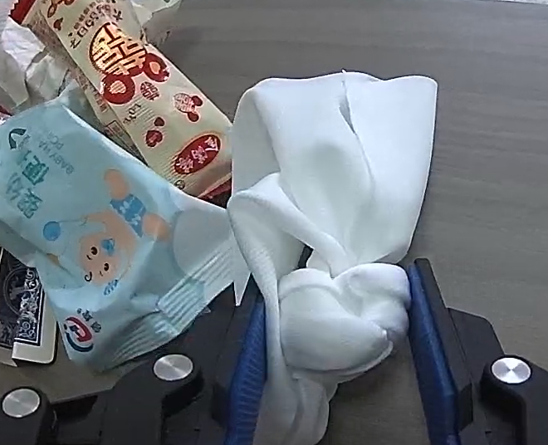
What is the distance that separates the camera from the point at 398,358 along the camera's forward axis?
0.132m

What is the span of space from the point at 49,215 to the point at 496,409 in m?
0.128

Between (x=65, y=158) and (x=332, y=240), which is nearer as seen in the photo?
(x=332, y=240)

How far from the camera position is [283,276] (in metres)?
0.110

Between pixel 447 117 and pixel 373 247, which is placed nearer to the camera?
pixel 373 247

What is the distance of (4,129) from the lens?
0.538 feet

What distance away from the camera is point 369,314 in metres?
0.104

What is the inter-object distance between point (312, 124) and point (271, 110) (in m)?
0.013

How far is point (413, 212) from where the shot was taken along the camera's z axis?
0.123 meters

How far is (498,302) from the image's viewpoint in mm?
131

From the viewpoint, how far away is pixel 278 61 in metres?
0.200

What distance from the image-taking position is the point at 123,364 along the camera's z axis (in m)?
0.153

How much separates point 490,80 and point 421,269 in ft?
0.305

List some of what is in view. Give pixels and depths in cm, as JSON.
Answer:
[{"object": "knotted white cloth", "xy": [342, 171], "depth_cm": 11.8}, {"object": "red-and-cream snack wrapper", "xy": [118, 63], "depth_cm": 15.5}, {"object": "light blue wet-wipe pack", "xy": [93, 221], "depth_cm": 14.6}]

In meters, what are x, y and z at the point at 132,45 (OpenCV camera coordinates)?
(-0.049, -0.057, 0.159)

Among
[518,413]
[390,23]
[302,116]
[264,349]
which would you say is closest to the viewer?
[518,413]

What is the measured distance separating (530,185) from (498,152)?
0.052ft

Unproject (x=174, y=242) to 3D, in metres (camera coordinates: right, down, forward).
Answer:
(-0.028, 0.006, 0.141)
